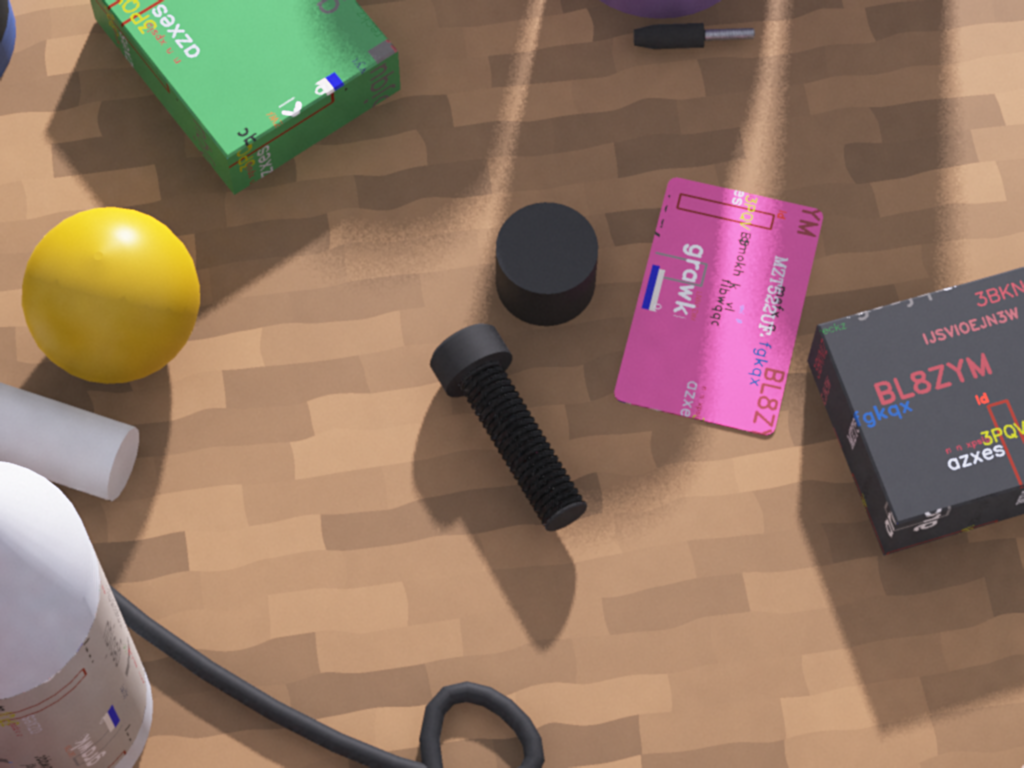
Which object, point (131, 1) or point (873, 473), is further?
point (131, 1)

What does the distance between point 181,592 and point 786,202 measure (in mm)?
243

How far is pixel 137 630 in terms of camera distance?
0.788m

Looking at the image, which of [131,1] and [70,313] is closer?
[70,313]

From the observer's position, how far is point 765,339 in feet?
2.738

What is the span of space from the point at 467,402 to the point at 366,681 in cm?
10.0

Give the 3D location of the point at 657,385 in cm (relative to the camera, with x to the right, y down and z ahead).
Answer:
(4.8, 0.0, 82.7)

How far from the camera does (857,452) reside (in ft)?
2.625

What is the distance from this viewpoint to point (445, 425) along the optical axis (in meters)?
0.822

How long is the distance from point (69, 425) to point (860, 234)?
0.893 ft

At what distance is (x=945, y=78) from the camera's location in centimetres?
87.6

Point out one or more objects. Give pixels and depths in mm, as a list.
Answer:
- plug [685,35]: 873 mm
- ball [110,295]: 781 mm

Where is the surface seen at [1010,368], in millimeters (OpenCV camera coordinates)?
(159, -5, 799)

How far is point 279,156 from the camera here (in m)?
0.854

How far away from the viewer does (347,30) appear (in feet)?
2.793

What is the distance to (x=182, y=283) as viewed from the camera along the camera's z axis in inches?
31.32

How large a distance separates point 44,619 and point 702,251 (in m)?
0.293

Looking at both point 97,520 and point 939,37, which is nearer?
point 97,520
